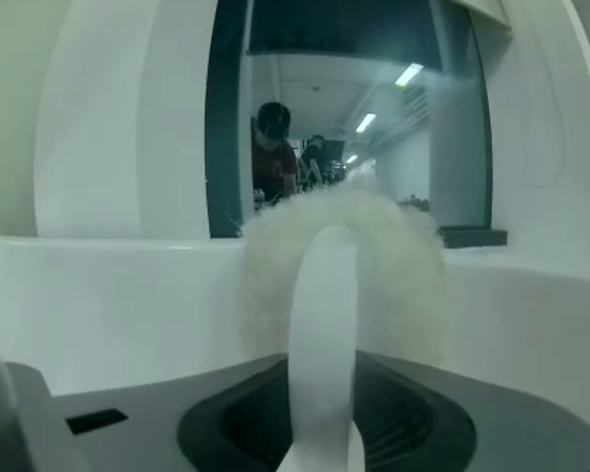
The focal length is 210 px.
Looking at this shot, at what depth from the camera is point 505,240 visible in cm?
49.6

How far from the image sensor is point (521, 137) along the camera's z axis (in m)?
0.403

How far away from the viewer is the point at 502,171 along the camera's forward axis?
0.494 metres

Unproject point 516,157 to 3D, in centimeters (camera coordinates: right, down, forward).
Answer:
(67.0, -26.2, 43.1)

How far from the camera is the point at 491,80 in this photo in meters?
0.467

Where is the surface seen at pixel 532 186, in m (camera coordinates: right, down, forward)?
(0.675, -0.157, 0.387)

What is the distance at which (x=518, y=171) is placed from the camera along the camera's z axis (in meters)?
0.432

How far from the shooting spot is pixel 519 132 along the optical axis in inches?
15.99

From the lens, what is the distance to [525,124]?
378 millimetres

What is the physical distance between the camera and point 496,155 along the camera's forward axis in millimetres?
510

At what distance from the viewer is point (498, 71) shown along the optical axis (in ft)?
1.404
